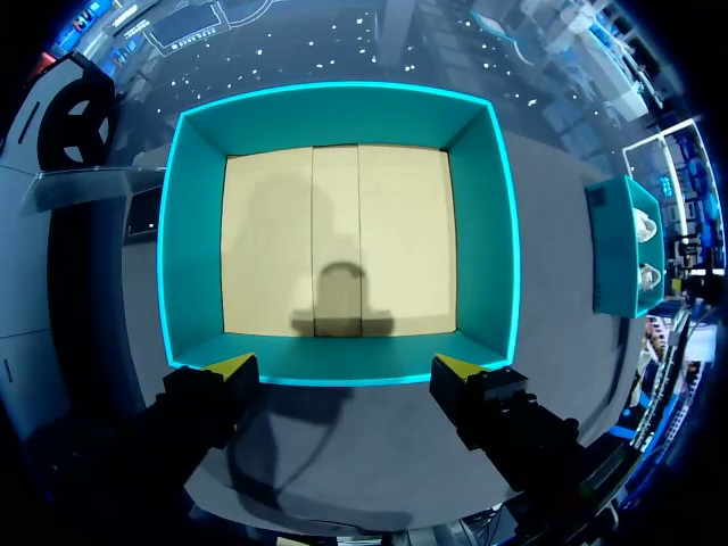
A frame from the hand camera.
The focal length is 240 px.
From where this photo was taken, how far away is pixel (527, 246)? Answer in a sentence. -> That's 13.6 in.
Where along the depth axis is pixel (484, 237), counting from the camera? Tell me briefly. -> Depth: 10.2 in.
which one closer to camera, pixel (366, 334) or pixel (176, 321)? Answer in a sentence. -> Pixel (176, 321) is in front.
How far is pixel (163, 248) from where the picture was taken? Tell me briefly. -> About 7.6 in.
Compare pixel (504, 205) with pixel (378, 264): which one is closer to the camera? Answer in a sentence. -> I'd say pixel (504, 205).
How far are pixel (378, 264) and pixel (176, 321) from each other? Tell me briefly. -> About 10.6 in apart.
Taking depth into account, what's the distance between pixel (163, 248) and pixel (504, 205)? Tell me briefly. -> 14.2 in
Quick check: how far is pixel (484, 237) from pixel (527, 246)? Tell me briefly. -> Roughly 6.7 in in a straight line.
